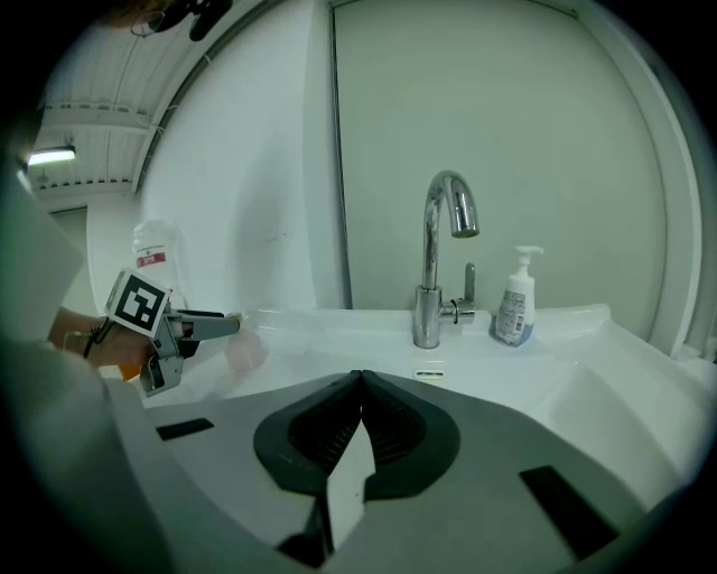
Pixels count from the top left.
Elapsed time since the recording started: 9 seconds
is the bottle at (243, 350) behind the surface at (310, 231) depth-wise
no
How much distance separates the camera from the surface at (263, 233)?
42.4 cm
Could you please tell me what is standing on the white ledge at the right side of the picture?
It is a white pump bottle with a label on it.
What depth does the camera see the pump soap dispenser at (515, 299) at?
21.5 cm
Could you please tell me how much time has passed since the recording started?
9 seconds.
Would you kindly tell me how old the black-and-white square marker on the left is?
Sorry, the photo can't show its age.
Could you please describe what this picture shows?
A gripper holds a pointed blade-like object in front of a white sink with a chrome faucet and a pump bottle, while a second gripper with a square marker is on the left beside a person's hand.
